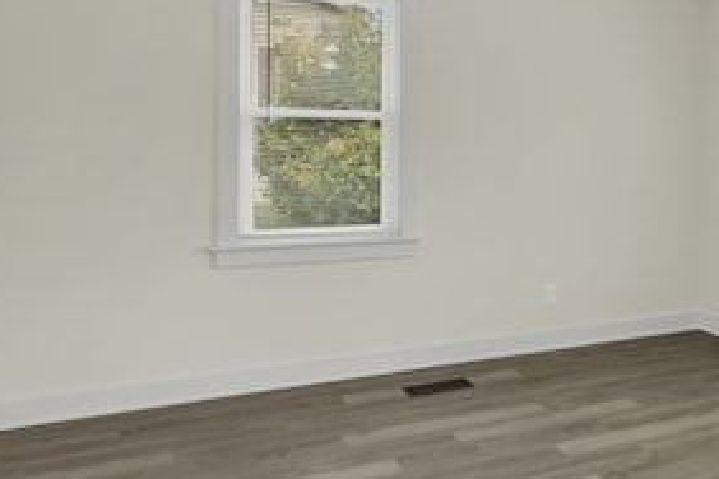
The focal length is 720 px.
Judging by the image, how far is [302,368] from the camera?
4.18m

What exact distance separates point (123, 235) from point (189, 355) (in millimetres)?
693

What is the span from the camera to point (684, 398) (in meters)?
3.61

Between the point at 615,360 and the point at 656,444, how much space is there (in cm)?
123

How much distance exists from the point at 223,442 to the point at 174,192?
1233mm

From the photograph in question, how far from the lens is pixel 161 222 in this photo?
3895 mm

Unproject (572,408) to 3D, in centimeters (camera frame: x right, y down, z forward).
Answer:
(108, 85, 360)

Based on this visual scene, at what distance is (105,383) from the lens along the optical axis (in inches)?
155

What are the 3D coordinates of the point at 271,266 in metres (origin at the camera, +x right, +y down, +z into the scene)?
(-0.42, 0.12, 4.06)

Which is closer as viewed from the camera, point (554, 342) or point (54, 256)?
point (54, 256)

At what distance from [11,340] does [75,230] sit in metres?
0.55

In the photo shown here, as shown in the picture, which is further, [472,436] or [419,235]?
[419,235]

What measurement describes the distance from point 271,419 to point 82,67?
1.89 metres

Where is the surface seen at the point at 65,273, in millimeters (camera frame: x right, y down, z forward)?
(-1321, 130, 3804)

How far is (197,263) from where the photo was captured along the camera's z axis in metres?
3.97

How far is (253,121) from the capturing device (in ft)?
13.1

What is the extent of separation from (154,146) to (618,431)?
263 cm

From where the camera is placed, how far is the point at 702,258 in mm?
4851

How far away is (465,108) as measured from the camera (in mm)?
4240

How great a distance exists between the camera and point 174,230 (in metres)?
3.92
